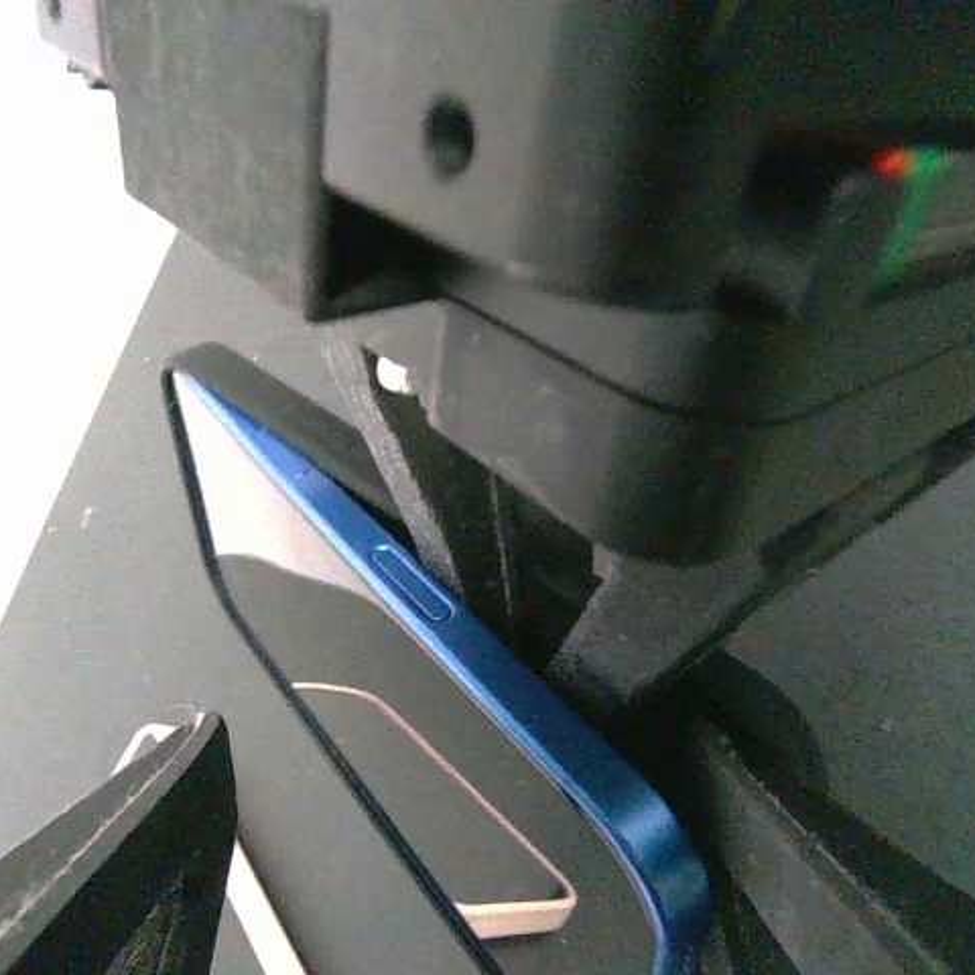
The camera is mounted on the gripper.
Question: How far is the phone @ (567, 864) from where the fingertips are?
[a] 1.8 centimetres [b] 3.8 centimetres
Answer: a

